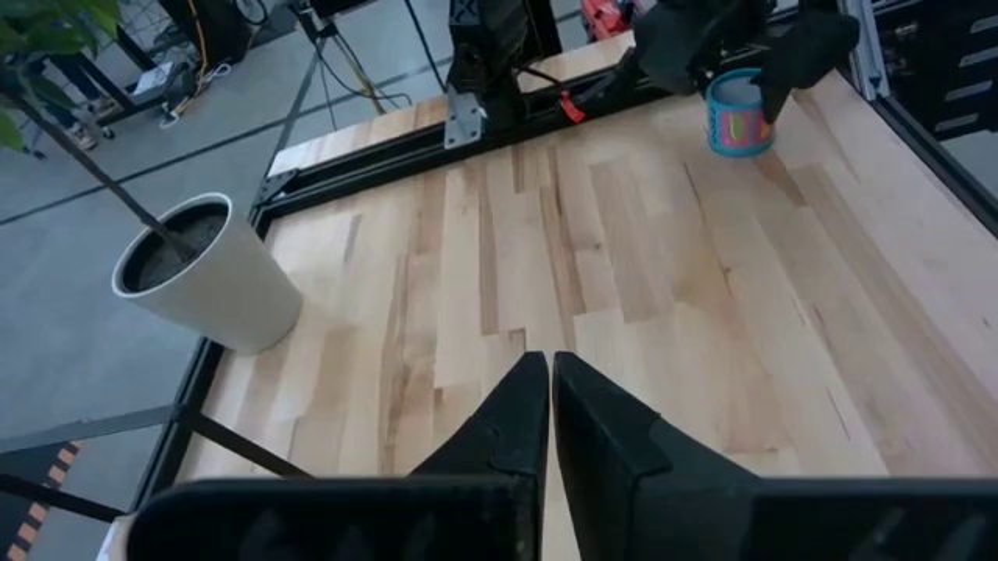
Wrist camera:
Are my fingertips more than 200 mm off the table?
Yep.

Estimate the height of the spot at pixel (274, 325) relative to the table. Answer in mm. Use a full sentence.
Relative to the table, the height of the spot at pixel (274, 325) is 21 mm.

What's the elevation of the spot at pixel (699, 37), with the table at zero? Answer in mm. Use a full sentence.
The spot at pixel (699, 37) is 153 mm above the table.

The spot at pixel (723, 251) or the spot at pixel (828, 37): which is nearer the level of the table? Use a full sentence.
The one that's lower is the spot at pixel (723, 251).

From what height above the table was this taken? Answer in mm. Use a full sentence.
The camera is 370 mm above the table.

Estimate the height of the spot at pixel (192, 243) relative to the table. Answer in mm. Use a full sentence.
The spot at pixel (192, 243) is 122 mm above the table.

